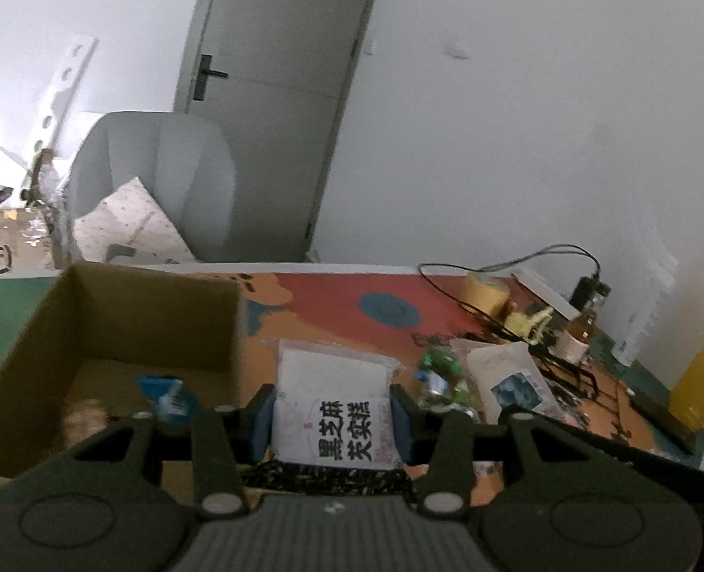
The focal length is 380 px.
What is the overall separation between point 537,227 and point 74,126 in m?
1.881

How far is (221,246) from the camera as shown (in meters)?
0.973

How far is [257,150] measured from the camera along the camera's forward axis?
1829mm

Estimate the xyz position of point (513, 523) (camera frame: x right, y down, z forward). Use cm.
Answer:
(2.7, 3.9, 5.0)

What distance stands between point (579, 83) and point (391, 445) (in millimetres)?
1070

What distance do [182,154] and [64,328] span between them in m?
0.837

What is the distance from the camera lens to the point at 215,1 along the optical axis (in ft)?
4.322

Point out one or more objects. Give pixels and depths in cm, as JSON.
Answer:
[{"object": "cardboard box", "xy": [99, 339], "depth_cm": 28.0}, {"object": "white sesame packet", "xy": [335, 403], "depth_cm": 12.9}]

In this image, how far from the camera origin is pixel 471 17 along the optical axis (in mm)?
1074

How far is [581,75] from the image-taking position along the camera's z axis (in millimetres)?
761

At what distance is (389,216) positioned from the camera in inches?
61.30

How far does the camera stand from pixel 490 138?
42.29 inches

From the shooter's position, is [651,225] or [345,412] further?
[651,225]

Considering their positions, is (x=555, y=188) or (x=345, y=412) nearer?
(x=345, y=412)

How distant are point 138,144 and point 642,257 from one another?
1299mm

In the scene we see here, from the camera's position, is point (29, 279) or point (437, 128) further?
point (437, 128)

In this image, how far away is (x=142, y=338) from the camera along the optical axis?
0.292 meters

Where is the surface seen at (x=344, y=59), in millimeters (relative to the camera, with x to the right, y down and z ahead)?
(-25, -1207, 1758)
